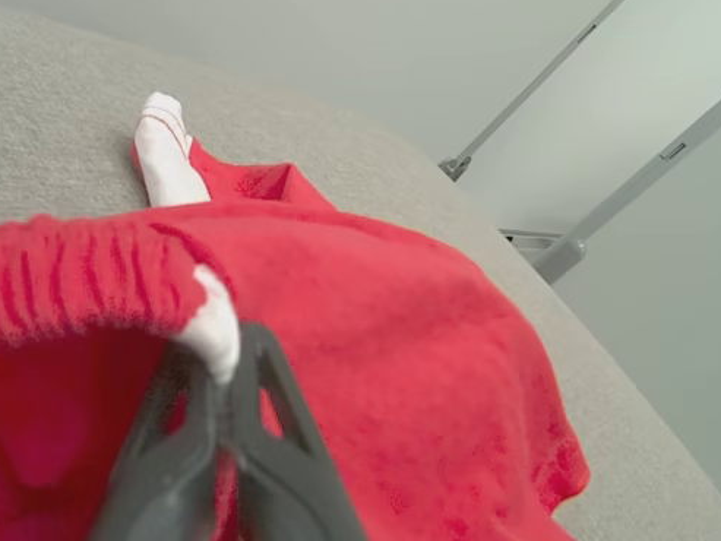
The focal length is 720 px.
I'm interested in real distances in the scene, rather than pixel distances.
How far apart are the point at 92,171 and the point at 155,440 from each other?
0.657 feet

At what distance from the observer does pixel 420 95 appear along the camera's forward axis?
3.457 ft

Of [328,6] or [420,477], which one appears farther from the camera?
[328,6]

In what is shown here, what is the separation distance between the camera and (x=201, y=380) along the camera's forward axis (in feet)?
0.296

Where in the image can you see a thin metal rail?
(617,3)

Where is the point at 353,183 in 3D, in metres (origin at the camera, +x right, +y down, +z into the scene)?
(-0.006, -0.055, 0.465)

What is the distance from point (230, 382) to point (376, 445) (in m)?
0.058

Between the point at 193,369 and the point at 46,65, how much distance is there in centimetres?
26.6

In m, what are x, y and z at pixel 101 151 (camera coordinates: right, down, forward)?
(-0.103, -0.048, 0.276)

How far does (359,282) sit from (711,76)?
4.007 feet

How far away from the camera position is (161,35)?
729 millimetres

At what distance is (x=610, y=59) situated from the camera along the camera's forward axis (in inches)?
46.69

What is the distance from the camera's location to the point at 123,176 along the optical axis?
0.272 meters

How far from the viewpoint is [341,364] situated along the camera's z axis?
0.139 meters

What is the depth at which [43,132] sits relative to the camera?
0.257m

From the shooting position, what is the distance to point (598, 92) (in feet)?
3.990
